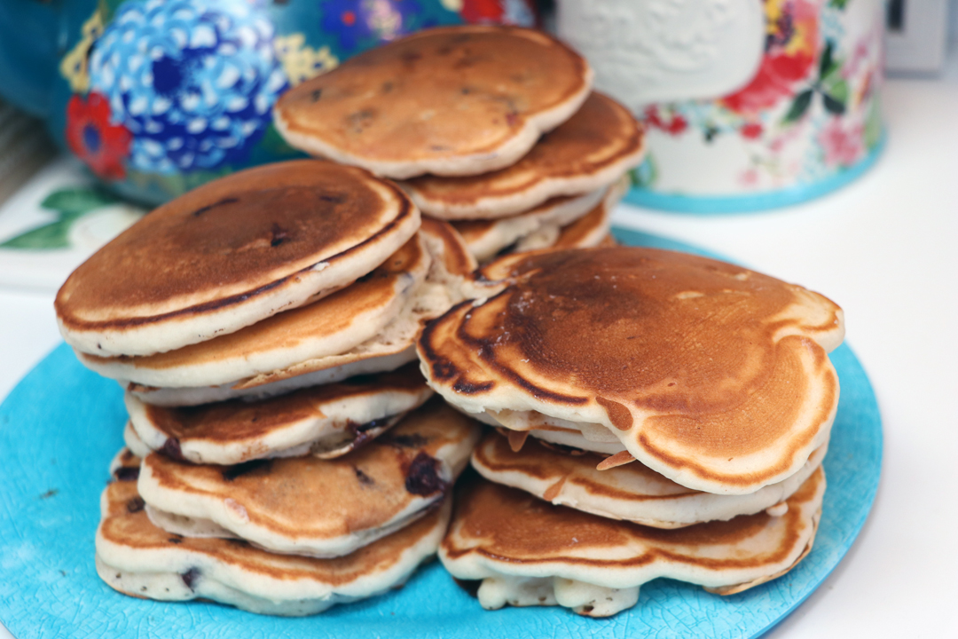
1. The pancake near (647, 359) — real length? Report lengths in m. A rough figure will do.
0.10 m
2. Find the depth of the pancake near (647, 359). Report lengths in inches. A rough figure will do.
14 in
